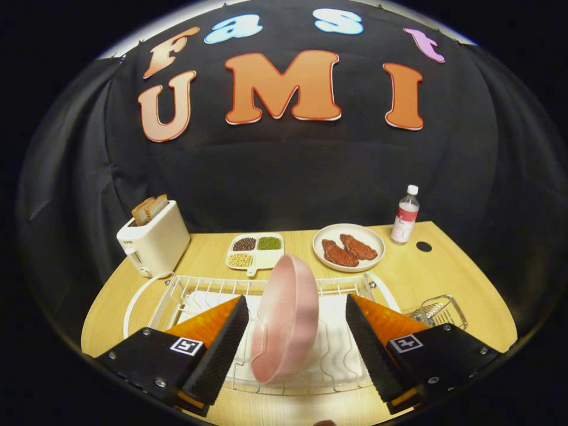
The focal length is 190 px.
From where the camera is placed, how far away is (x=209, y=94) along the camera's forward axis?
1.551ft

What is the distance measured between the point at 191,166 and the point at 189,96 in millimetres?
291

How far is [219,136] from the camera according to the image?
55.1cm

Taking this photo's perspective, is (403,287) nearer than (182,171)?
Yes

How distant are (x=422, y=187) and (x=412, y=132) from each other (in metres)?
0.239

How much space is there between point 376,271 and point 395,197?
35.2 cm

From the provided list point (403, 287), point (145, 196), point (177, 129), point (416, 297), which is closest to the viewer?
point (416, 297)

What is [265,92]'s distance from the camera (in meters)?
0.471

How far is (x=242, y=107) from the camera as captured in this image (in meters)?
0.498

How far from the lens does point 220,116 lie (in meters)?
0.515

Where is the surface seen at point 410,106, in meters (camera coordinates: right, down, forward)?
(0.412, -0.416, 0.445)

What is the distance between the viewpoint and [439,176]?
54.9 centimetres

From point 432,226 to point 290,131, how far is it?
628 millimetres

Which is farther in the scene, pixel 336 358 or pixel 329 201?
pixel 329 201

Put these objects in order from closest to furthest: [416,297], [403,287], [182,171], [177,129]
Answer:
1. [416,297]
2. [403,287]
3. [177,129]
4. [182,171]

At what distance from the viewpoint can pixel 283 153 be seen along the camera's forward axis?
57.2 cm

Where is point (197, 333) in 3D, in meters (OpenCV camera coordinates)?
(-0.050, 0.076, 0.080)

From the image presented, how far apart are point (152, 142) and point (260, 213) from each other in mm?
530

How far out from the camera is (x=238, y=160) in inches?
23.22

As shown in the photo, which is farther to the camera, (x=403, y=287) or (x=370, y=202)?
(x=370, y=202)

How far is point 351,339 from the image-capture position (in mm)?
242

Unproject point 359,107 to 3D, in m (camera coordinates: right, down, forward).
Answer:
(0.224, -0.373, 0.478)

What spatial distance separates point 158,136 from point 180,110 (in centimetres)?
13.9
